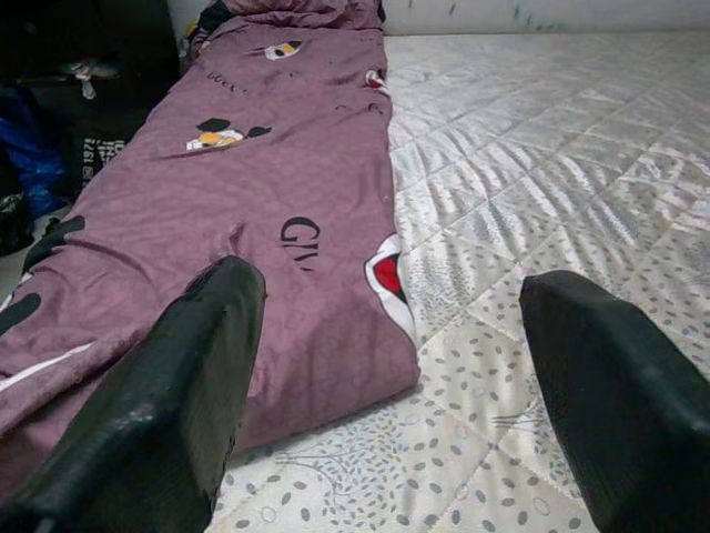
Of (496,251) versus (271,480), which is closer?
(271,480)

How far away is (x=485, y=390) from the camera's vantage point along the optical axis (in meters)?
0.36

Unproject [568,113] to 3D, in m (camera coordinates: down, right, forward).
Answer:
(-0.269, 0.394, 0.832)

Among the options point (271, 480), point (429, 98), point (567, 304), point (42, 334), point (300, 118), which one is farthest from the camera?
point (429, 98)

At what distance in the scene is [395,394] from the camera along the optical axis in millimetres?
359

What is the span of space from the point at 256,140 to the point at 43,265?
1.151 ft

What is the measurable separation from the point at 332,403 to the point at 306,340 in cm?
5.1

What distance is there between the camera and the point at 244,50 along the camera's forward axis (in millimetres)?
1097

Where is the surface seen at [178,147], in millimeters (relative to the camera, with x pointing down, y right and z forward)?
(-178, -277, 713)

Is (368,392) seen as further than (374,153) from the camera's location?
No

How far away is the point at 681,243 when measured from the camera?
512mm

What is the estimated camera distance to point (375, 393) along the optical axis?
13.53 inches

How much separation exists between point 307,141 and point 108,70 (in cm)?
66.9

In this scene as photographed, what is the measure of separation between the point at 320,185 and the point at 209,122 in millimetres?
325

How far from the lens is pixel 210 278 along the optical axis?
0.275 ft

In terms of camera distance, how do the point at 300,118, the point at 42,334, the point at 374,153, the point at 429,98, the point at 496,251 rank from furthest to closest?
the point at 429,98, the point at 300,118, the point at 374,153, the point at 496,251, the point at 42,334

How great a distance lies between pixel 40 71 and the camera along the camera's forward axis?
3.388 ft

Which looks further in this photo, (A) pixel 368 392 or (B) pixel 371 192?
(B) pixel 371 192

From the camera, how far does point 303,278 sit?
0.36 m

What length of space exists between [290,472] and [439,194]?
0.41 meters

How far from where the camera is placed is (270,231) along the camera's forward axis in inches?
20.03

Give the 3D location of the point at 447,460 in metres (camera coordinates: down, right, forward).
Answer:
(0.140, 0.065, 0.317)

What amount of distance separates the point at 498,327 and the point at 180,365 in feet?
1.29
